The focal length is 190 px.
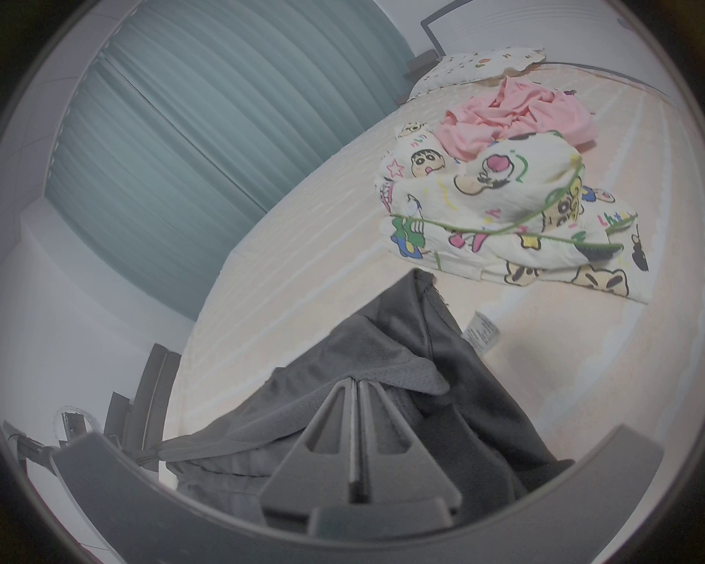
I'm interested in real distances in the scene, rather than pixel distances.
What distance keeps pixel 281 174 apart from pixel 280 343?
141.7 cm

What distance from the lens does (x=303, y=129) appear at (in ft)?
3.608

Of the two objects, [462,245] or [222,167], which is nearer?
[462,245]

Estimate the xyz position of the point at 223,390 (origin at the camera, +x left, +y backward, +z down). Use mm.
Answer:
(228, -271, 190)

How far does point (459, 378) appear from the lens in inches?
3.80

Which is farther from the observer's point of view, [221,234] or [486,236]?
[221,234]

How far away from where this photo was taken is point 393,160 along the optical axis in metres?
0.216

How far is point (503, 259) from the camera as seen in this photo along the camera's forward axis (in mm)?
115

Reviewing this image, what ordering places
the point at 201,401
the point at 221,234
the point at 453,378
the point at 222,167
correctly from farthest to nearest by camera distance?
the point at 221,234, the point at 222,167, the point at 201,401, the point at 453,378

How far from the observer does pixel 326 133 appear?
1151 mm

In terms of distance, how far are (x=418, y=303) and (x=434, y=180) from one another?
10.5cm

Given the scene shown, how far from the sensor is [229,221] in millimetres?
1354

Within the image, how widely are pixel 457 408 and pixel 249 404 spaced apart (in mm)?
237

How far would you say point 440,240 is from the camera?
138 mm

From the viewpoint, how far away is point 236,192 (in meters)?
1.243

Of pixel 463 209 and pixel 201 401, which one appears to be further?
pixel 201 401

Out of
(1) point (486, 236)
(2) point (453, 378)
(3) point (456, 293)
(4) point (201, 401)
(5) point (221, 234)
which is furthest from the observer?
(5) point (221, 234)

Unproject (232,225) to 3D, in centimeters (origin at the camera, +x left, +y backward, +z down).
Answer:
(98.3, -138.1, -47.6)

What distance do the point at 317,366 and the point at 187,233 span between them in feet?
6.071

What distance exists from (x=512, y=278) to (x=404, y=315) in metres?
0.088

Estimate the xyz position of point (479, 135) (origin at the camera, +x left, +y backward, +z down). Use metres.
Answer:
(-0.148, -0.159, -0.170)

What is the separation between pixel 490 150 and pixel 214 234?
5.996ft

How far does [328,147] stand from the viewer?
121.5 cm
